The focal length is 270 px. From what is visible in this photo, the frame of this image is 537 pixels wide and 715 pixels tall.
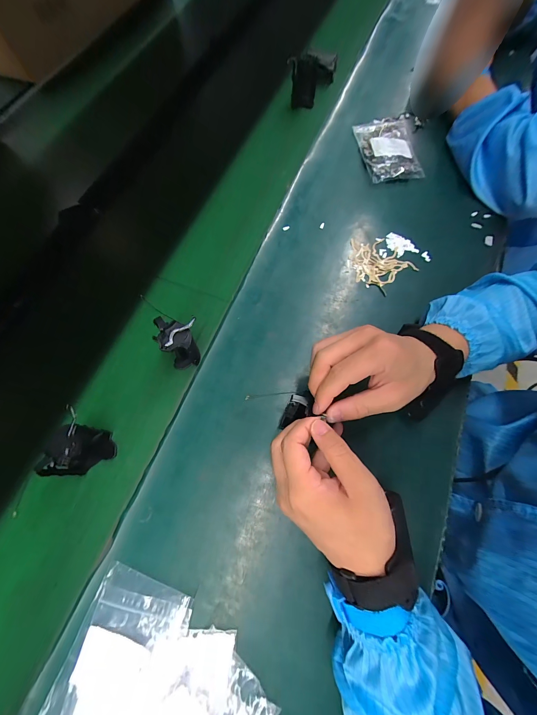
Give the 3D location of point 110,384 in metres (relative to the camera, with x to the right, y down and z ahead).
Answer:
(-0.217, 0.038, 0.374)

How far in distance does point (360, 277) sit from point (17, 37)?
887 mm

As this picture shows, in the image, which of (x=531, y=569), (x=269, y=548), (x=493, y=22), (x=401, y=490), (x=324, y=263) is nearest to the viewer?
(x=531, y=569)

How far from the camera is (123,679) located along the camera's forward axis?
0.833ft

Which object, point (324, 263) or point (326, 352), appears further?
point (324, 263)

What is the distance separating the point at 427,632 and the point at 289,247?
0.45 metres

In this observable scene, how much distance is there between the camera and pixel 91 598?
0.923ft

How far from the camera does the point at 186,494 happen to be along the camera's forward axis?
1.030 ft

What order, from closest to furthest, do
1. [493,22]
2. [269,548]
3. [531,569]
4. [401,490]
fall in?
[531,569] → [269,548] → [401,490] → [493,22]

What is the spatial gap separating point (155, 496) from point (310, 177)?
534mm

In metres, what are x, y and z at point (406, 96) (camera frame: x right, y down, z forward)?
(0.277, -0.524, 0.544)

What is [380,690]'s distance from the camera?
0.19m

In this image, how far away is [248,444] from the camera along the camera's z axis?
1.112ft

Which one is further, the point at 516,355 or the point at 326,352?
the point at 516,355

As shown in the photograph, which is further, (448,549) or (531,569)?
(448,549)

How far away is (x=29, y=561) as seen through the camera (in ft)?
1.03

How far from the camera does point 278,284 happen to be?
0.41m

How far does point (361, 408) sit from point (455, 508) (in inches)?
8.06

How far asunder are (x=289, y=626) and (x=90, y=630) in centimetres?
19.9

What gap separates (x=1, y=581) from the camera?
1.013 feet

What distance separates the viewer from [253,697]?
0.25m

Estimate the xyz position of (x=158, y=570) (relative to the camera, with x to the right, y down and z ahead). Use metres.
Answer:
(-0.117, 0.226, 0.289)

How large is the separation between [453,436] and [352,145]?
0.52m
